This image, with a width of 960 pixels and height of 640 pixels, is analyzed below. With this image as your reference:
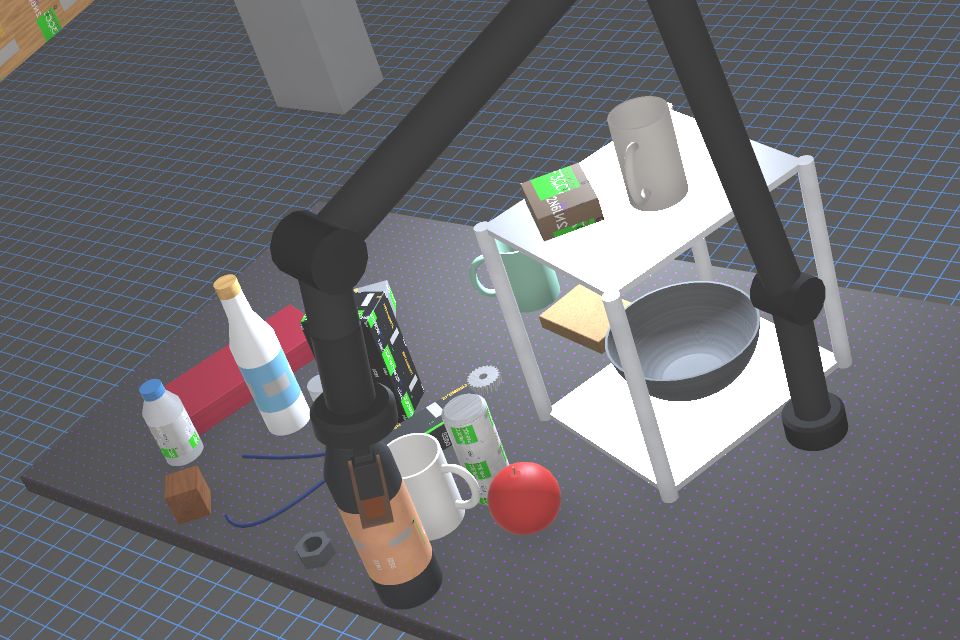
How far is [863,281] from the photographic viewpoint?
10.749 feet

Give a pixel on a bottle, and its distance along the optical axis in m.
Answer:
[262, 362], 2.007 m

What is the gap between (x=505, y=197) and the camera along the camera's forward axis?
393.5 cm

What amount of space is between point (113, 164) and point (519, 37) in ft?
11.78

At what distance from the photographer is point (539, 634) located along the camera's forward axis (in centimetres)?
167.5

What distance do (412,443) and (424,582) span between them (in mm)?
176

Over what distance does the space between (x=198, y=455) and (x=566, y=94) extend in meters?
2.38

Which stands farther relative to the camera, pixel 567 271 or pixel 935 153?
pixel 935 153

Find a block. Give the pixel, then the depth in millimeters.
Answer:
(187, 495), 1967 millimeters

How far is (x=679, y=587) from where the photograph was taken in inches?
65.80

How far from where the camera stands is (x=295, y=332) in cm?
219.6

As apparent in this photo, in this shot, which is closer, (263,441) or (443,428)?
(443,428)

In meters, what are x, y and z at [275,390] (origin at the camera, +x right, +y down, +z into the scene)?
(-0.261, 0.090, 2.034)

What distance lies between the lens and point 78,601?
125.12 inches

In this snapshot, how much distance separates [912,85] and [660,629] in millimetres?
2500

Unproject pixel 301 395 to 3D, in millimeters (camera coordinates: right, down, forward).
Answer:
(-232, 98, 2073)

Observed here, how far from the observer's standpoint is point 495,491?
1.77m

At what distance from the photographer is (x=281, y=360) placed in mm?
2028

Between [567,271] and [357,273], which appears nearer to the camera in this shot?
[357,273]
